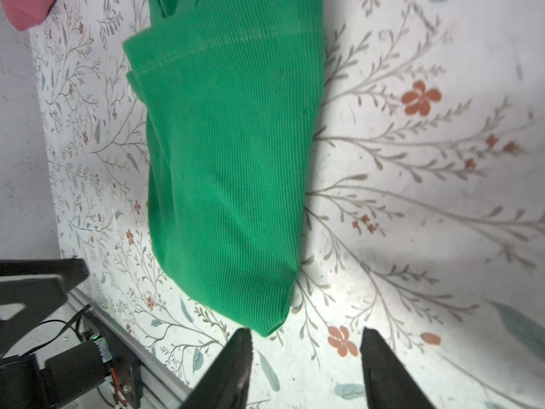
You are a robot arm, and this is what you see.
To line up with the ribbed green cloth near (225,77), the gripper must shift left.
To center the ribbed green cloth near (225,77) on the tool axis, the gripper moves 0.04m to the left and 0.09m up.
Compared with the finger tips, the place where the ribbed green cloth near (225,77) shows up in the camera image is higher.
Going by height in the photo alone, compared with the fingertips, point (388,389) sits lower.
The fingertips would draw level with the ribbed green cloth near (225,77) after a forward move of 0.08m.
